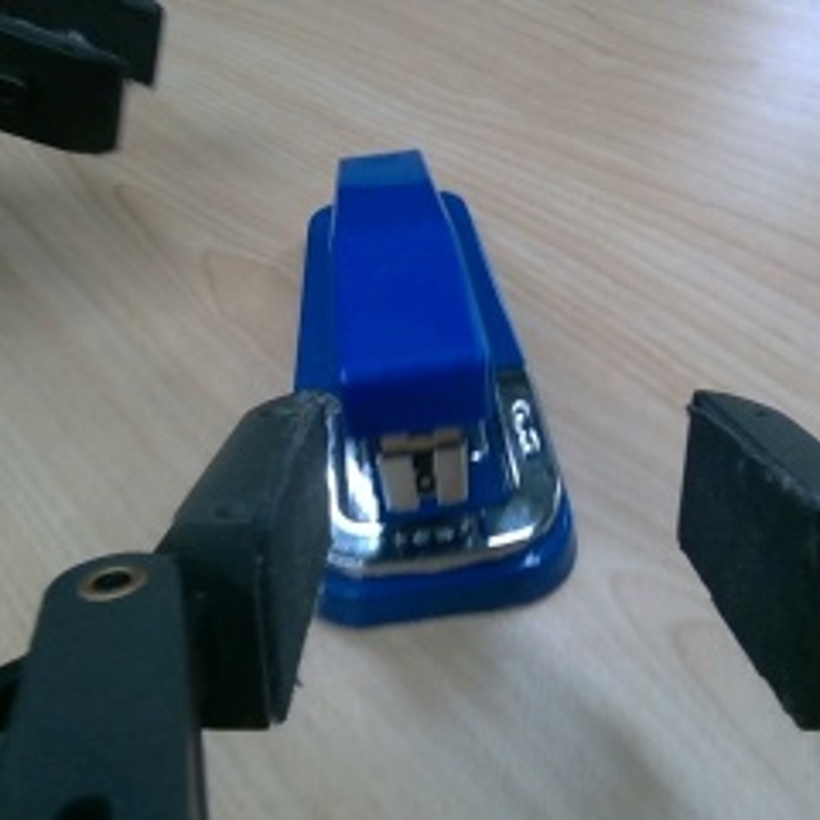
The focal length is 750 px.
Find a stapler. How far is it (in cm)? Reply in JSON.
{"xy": [452, 541], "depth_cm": 14.1}
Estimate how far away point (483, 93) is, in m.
0.294
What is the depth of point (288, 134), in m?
0.280
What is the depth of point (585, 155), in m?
0.259
